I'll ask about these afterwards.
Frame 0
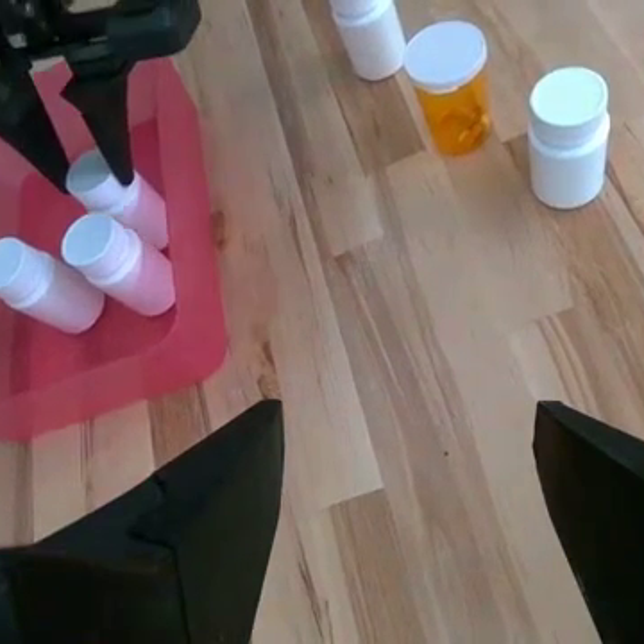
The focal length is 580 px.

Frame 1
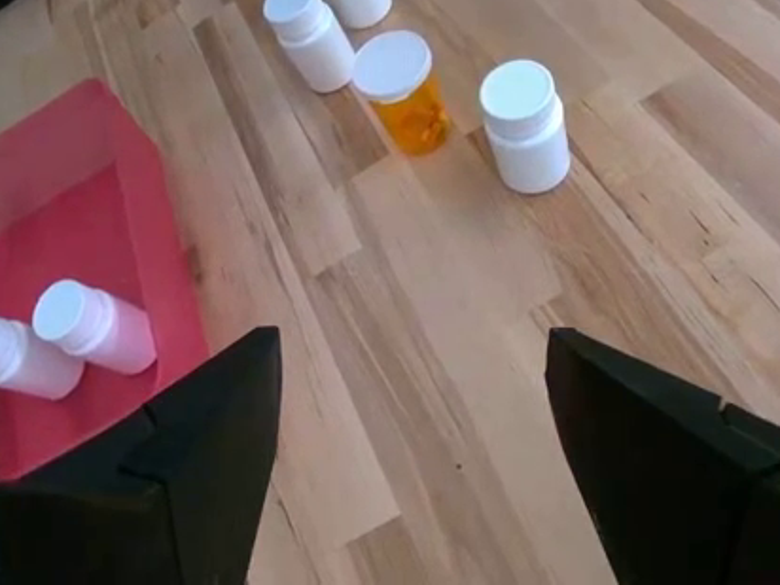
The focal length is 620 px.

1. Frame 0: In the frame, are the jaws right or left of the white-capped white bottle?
left
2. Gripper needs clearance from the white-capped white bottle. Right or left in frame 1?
right
